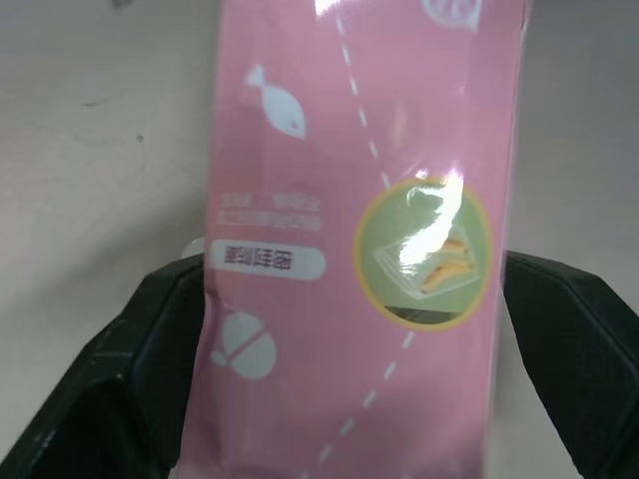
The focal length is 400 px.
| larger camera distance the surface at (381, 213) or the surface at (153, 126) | surface at (153, 126) |
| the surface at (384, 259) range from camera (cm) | 7.0 |
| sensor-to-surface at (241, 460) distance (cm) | 7.4 |
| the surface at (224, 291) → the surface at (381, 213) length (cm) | 3.2 |
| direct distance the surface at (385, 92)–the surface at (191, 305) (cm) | 5.4 |
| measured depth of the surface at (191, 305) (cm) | 7.6 |
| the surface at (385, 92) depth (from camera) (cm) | 7.0 |
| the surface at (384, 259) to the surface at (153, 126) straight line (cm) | 8.1 |
